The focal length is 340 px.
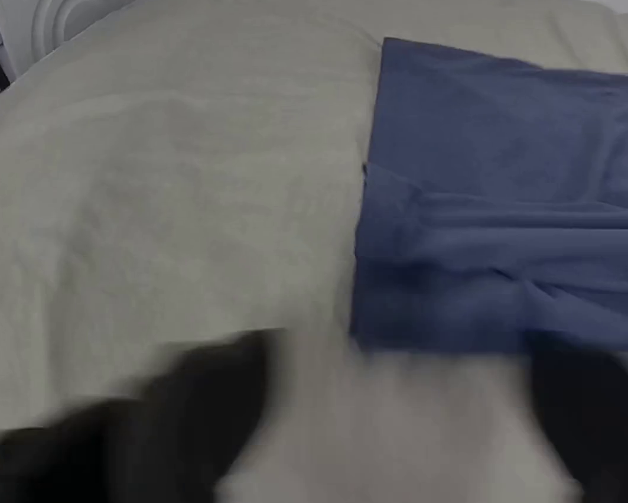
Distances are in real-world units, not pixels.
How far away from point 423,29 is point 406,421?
437 millimetres

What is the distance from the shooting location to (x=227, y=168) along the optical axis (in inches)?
9.32

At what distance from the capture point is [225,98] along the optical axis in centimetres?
29.4

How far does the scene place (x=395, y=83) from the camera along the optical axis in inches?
10.58

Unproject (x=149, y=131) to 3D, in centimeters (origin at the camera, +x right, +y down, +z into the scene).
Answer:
(-15.6, -10.0, 27.9)

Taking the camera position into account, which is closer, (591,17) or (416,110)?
(416,110)

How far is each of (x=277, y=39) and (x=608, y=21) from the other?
736 millimetres

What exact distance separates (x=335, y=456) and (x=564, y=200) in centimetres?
19.9

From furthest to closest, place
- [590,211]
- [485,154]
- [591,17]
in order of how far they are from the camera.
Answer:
[591,17] > [485,154] > [590,211]

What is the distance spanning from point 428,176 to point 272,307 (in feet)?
0.41

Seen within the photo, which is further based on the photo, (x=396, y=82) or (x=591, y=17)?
(x=591, y=17)

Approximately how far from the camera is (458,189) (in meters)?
0.20

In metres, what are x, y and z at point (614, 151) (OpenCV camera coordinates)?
(0.240, -0.071, 0.187)

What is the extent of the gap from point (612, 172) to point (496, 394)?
193 mm

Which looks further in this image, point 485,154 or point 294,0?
point 294,0

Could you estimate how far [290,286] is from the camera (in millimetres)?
180

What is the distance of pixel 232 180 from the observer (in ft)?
0.75

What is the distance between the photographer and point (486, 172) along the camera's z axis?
0.655 ft

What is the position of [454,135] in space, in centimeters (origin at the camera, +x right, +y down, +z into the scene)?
(10.3, -8.5, 22.3)

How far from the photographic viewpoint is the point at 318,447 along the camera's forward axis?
0.439ft

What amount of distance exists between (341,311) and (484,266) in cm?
7.8

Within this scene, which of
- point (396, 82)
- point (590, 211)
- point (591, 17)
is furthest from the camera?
point (591, 17)

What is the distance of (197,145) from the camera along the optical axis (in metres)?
0.26
